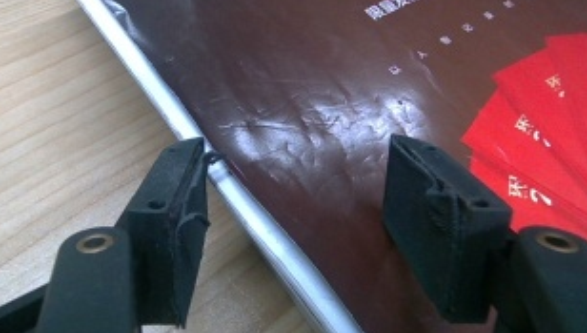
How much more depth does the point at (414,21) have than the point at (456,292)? My estimate is 0.068 m.
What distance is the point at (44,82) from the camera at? I'd estimate 0.152 m.
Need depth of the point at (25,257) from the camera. Roughly 0.123 m.
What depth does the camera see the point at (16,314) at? Close to 0.059 m.
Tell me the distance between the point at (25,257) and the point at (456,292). roughly 0.122 m
